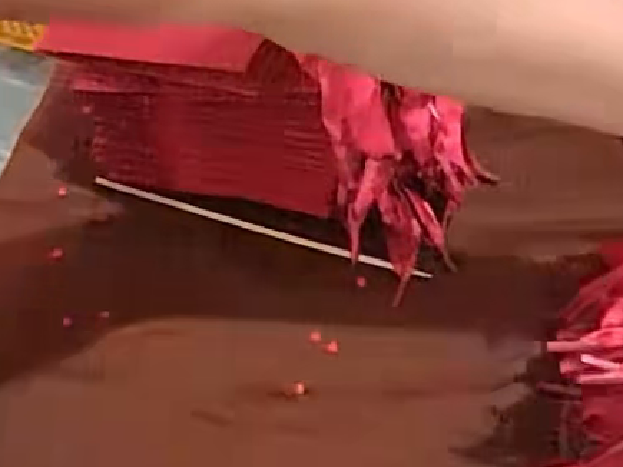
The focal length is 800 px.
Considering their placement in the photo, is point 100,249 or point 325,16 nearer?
point 325,16

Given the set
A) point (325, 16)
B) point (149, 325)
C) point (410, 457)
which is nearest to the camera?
point (325, 16)

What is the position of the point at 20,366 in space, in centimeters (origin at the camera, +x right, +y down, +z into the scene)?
(-14.6, 6.7, 40.2)

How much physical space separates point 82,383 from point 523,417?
0.718 feet

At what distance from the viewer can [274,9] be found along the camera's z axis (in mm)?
268

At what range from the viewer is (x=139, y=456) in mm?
384

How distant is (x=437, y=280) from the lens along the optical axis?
0.422 m

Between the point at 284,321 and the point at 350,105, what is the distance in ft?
0.404

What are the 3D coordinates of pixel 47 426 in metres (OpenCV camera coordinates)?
(-0.128, 0.094, 0.388)

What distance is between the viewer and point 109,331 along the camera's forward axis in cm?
41.6

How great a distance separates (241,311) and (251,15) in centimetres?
18.9

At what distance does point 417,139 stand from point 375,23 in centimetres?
12.2

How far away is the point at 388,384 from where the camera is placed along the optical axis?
39.9cm

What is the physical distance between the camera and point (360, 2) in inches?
10.50

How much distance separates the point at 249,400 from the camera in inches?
15.64

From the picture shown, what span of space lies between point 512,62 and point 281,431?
20.9 cm

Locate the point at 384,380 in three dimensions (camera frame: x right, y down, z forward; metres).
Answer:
(0.037, 0.074, 0.400)

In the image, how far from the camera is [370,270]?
426 millimetres

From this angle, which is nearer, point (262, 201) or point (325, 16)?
point (325, 16)

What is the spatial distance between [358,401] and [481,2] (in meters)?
0.210

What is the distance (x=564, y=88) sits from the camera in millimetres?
285

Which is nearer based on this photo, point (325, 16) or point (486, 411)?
point (325, 16)

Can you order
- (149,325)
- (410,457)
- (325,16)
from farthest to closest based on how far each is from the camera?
(149,325)
(410,457)
(325,16)
